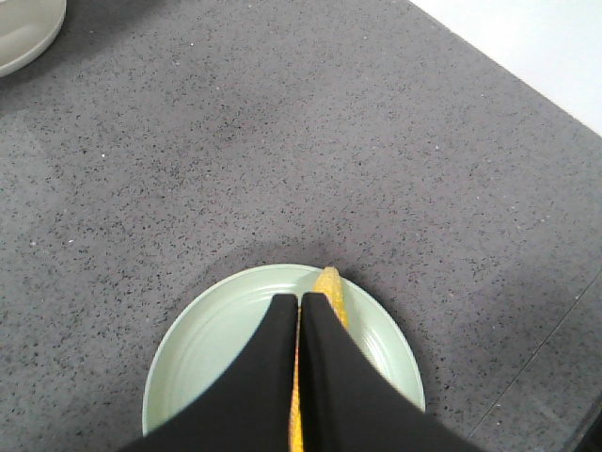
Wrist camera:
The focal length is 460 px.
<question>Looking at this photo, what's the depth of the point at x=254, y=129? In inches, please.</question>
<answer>About 18.3 inches.</answer>
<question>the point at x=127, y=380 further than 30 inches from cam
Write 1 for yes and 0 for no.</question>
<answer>0</answer>
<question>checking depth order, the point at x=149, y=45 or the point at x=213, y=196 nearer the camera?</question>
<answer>The point at x=213, y=196.</answer>
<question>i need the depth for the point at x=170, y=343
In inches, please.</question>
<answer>About 13.6 inches.</answer>
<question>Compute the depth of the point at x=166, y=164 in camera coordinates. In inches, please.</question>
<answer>About 17.3 inches.</answer>
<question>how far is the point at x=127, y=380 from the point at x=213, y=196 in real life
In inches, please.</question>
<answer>About 6.6 inches.</answer>
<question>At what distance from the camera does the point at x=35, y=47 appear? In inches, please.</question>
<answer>About 18.1 inches.</answer>
